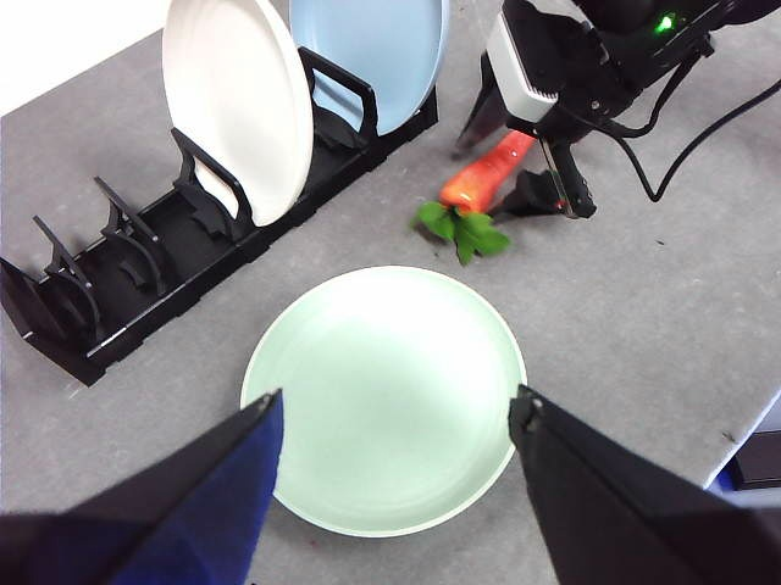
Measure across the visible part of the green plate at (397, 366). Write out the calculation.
Actual span ≈ 20.0 cm
Edges: (343, 276), (434, 524)
Span in pixels = √((434 - 343)² + (524 - 276)²) = 264 px
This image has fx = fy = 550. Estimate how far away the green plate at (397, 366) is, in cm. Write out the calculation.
Depth = focal length · actual span / span in pixels = 550 · 20.0 / 264 = 41.7 cm
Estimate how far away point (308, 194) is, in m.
0.497
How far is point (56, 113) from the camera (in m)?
0.652
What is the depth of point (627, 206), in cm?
47.8
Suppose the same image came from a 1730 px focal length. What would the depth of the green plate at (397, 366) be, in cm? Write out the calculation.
Depth = focal length · actual span / span in pixels = 1730 · 20.0 / 264 = 131.1 cm
